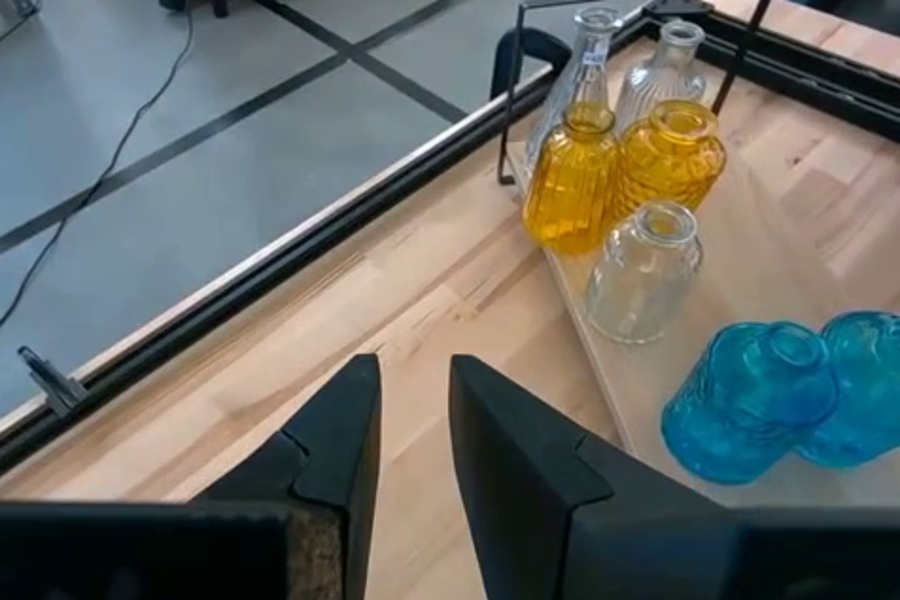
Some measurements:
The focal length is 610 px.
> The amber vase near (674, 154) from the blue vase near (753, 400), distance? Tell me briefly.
It comes to 186 millimetres.
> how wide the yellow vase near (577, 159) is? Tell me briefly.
Approximately 54 millimetres.
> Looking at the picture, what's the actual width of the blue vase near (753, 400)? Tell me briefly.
That'd be about 65 millimetres.
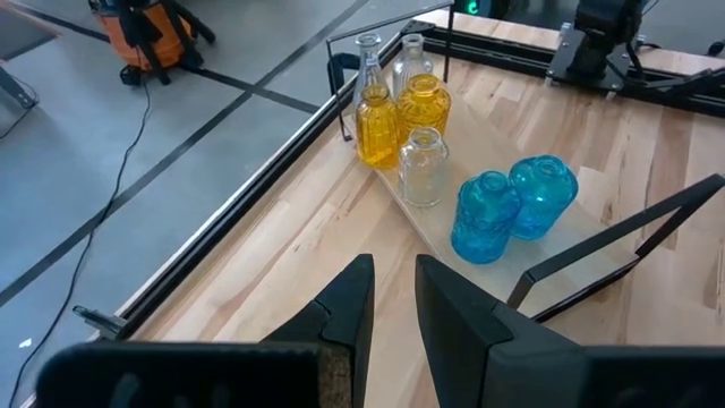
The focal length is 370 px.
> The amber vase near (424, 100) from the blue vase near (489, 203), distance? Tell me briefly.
It comes to 184 millimetres.
